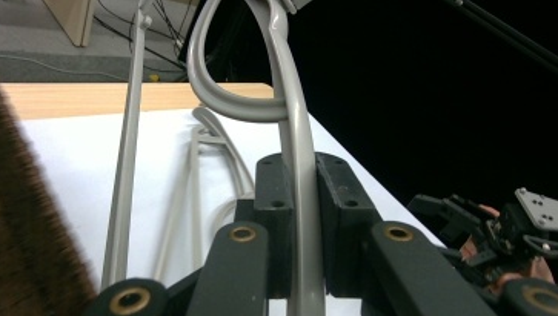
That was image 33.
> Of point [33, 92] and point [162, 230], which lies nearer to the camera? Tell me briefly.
Point [162, 230] is closest.
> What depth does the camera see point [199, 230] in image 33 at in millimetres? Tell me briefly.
The depth is 394 millimetres.
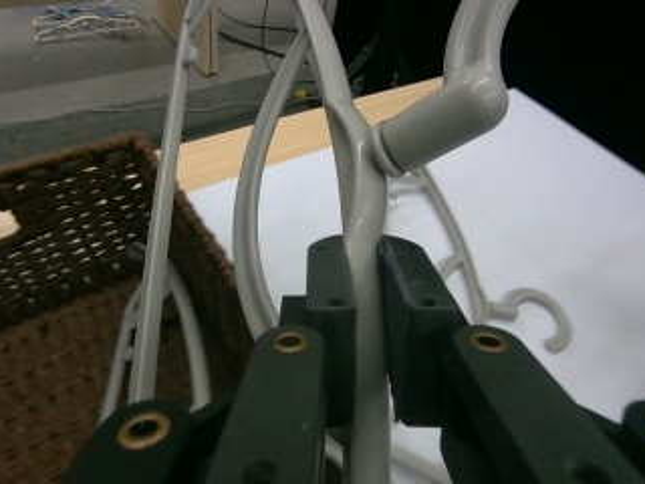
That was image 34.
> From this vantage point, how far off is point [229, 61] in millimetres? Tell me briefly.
About 1845 millimetres from the camera.
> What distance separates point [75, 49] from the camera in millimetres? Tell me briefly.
1712 millimetres, roughly.
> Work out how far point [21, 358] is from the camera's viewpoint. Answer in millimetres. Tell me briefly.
Roughly 301 millimetres from the viewpoint.
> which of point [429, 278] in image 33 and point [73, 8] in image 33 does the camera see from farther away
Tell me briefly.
It would be point [73, 8] in image 33.
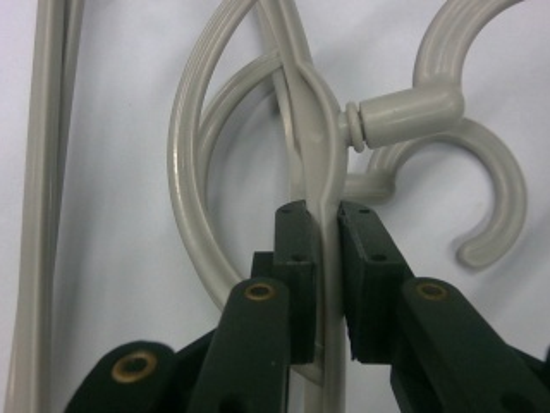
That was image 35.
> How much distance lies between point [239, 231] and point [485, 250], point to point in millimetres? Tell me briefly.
It comes to 95 millimetres.
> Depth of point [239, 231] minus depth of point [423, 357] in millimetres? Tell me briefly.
I'd say 90 millimetres.
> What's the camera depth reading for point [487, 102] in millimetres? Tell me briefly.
I'd say 158 millimetres.
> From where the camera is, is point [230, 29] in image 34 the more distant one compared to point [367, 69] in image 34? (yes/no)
Yes
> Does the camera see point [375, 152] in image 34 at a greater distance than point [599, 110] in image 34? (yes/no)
No
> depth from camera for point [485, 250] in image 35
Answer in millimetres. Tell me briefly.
About 139 millimetres.
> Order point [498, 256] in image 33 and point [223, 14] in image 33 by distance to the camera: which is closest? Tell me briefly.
The nearer one is point [498, 256] in image 33.
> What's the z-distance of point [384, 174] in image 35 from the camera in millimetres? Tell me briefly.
146 millimetres.
